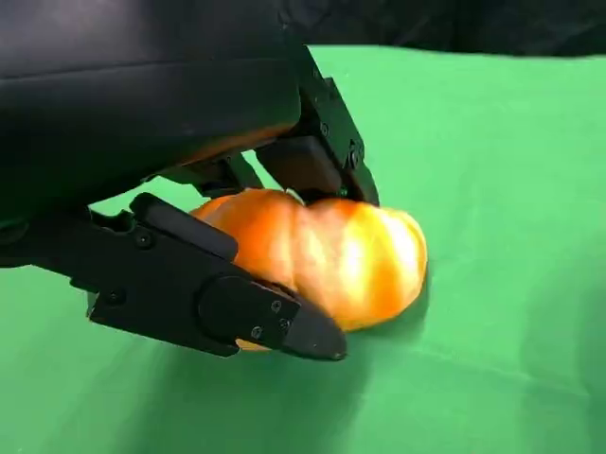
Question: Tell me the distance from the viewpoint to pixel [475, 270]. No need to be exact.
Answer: About 17 cm

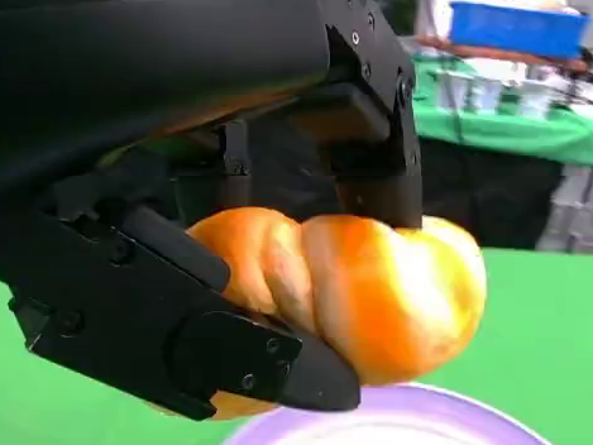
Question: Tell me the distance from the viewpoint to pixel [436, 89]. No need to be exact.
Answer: About 82 cm

